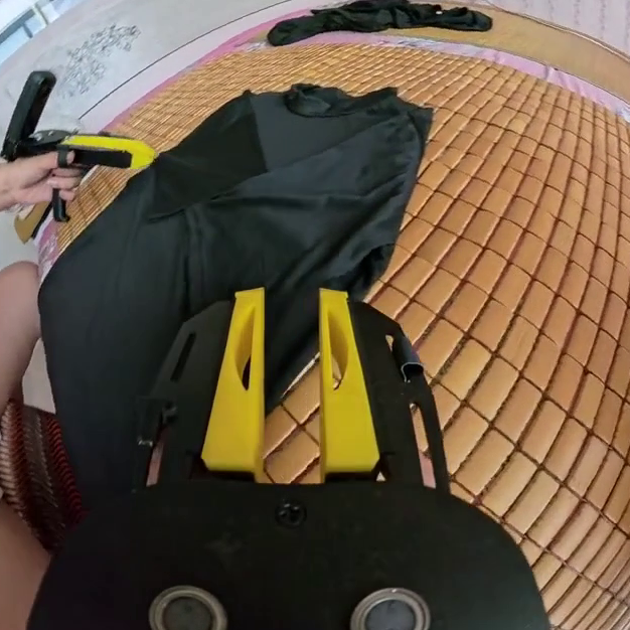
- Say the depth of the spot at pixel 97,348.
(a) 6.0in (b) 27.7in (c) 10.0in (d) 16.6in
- (c) 10.0in
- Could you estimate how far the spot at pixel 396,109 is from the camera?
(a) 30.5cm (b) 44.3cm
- (a) 30.5cm
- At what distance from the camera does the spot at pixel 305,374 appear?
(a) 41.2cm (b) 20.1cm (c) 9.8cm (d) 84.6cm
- (b) 20.1cm
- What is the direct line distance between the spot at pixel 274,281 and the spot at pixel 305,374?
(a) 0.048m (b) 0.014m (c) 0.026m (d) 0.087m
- (d) 0.087m
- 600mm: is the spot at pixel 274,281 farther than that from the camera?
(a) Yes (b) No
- (b) No
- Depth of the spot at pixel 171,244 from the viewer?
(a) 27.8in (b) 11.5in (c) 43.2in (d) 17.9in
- (b) 11.5in
